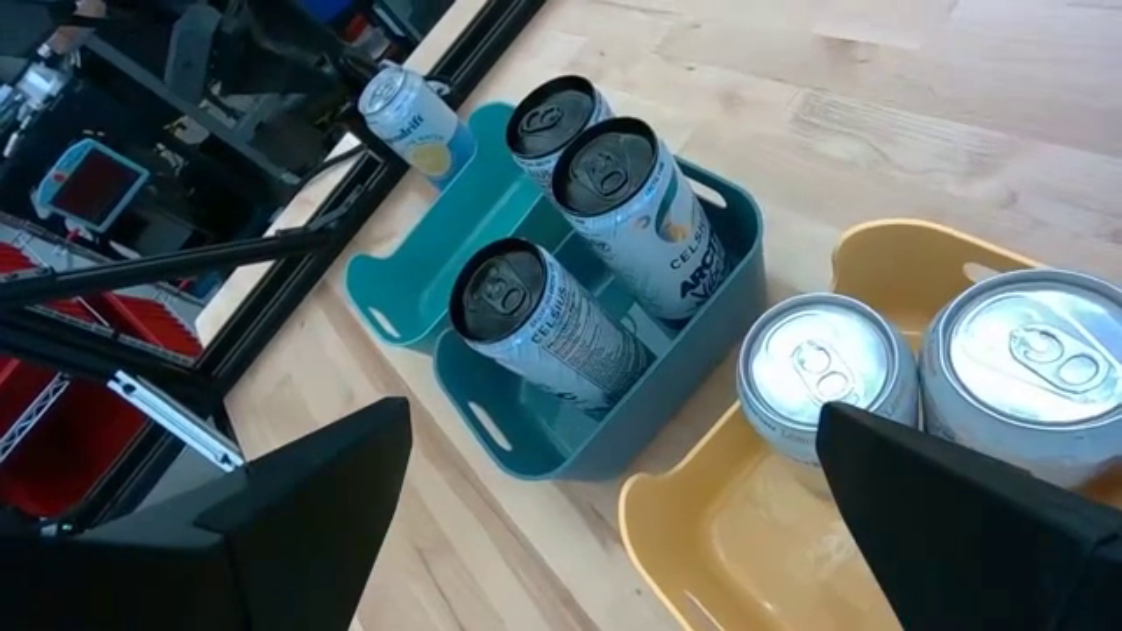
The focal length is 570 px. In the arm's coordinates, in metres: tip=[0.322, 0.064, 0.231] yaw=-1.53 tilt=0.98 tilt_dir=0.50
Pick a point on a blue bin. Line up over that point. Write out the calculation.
Blue bin: pixel (547, 444)
Spot straight below the gripper: (843, 539)
Offset right in the picture ≈ -0.172 m
Offset up in the picture ≈ 0.071 m
Picture right, in the arm's axes = (cos(yaw), sin(yaw)) = (cos(-1.53), sin(-1.53)) = (0.041, -0.999)
Picture up, in the arm's axes = (-sin(yaw), cos(yaw)) = (0.999, 0.041)
Move = offset right · picture right + offset up · picture up = -0.172 · (0.041, -0.999) + 0.071 · (0.999, 0.041) = (0.064, 0.175) m
Target = tip + move = (0.322, 0.064) + (0.064, 0.175) = (0.386, 0.239) m
Length of the move = √(0.064² + 0.175²) = 0.186 m
Lined up already (within 0.02 m)? 0.186 ≥ 0.02, so no
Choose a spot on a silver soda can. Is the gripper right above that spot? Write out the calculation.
Silver soda can: pixel (532, 321)
Spot straight below the gripper: (843, 539)
Offset right in the picture ≈ -0.083 m
Offset up in the picture ≈ 0.079 m
Picture right, in the arm's axes = (cos(yaw), sin(yaw)) = (cos(-1.53), sin(-1.53)) = (0.041, -0.999)
Picture up, in the arm's axes = (-sin(yaw), cos(yaw)) = (0.999, 0.041)
Move = offset right · picture right + offset up · picture up = -0.083 · (0.041, -0.999) + 0.079 · (0.999, 0.041) = (0.076, 0.086) m
Target = tip + move = (0.322, 0.064) + (0.076, 0.086) = (0.398, 0.150) m
Length of the move = √(0.076² + 0.086²) = 0.115 m
Lined up (within 0.02 m)? 0.115 ≥ 0.02, so no
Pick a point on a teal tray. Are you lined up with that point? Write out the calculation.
Teal tray: pixel (488, 207)
Spot straight below the gripper: (843, 539)
Offset right in the picture ≈ -0.240 m
Offset up in the picture ≈ 0.303 m
Picture right, in the arm's axes = (cos(yaw), sin(yaw)) = (cos(-1.53), sin(-1.53)) = (0.041, -0.999)
Picture up, in the arm's axes = (-sin(yaw), cos(yaw)) = (0.999, 0.041)
Move = offset right · picture right + offset up · picture up = -0.240 · (0.041, -0.999) + 0.303 · (0.999, 0.041) = (0.293, 0.252) m
Target = tip + move = (0.322, 0.064) + (0.293, 0.252) = (0.615, 0.316) m
Length of the move = √(0.293² + 0.252²) = 0.386 m
Lined up (within 0.02 m)? 0.386 ≥ 0.02, so no
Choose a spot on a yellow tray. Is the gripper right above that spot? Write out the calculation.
Yellow tray: pixel (742, 549)
Spot straight below the gripper: (843, 539)
Offset right in the picture ≈ -0.051 m
Offset up in the picture ≈ -0.003 m
Picture right, in the arm's axes = (cos(yaw), sin(yaw)) = (cos(-1.53), sin(-1.53)) = (0.041, -0.999)
Picture up, in the arm's axes = (-sin(yaw), cos(yaw)) = (0.999, 0.041)
Move = offset right · picture right + offset up · picture up = -0.051 · (0.041, -0.999) + (-0.003) · (0.999, 0.041) = (-0.005, 0.051) m
Target = tip + move = (0.322, 0.064) + (-0.005, 0.051) = (0.317, 0.115) m
Length of the move = √((-0.005)² + 0.051²) = 0.051 m
Lined up (within 0.02 m)? 0.051 ≥ 0.02, so no
